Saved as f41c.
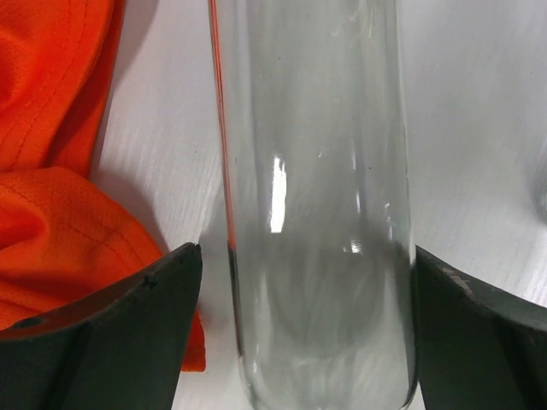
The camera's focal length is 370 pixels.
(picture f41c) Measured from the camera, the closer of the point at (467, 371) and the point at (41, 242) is the point at (467, 371).
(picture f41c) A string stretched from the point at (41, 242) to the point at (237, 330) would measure 7.9 cm.
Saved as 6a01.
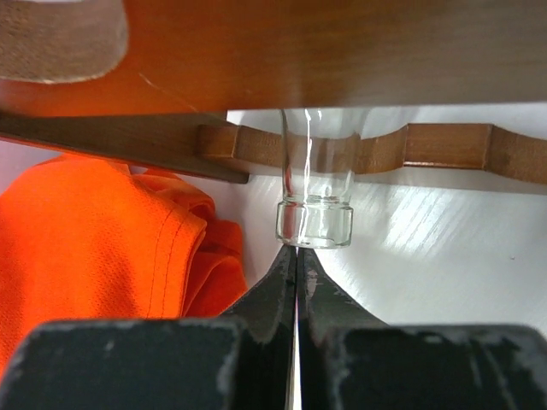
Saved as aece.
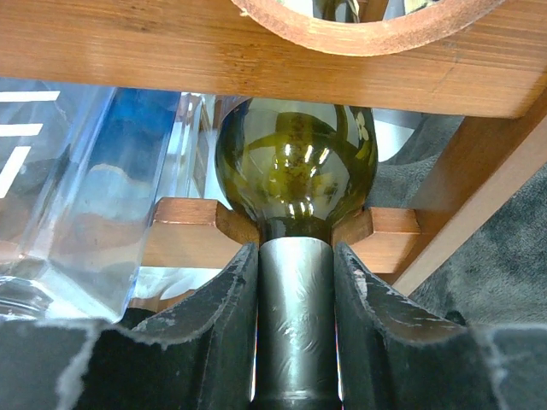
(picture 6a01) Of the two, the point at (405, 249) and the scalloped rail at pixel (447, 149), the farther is the point at (405, 249).
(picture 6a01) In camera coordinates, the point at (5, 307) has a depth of 17.7 cm.
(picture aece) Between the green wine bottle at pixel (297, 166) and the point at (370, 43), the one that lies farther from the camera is the green wine bottle at pixel (297, 166).
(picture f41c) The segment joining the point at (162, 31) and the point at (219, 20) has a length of 2.4 cm.
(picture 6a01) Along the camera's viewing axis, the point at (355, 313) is 8.0 cm out.
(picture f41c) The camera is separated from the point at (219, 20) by 14.9 cm.
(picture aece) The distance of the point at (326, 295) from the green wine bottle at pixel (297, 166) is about 4.4 cm.
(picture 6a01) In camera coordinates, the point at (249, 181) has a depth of 20.3 cm.
